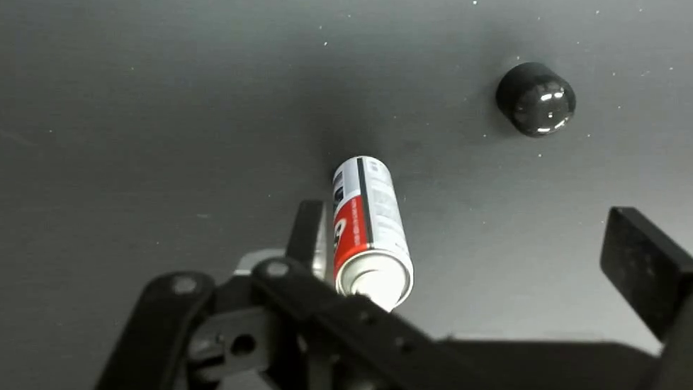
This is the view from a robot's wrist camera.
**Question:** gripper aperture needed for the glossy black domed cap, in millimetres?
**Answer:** roughly 64mm

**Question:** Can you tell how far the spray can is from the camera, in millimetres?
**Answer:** roughly 334mm

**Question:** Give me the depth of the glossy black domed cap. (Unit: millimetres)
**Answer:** roughly 399mm

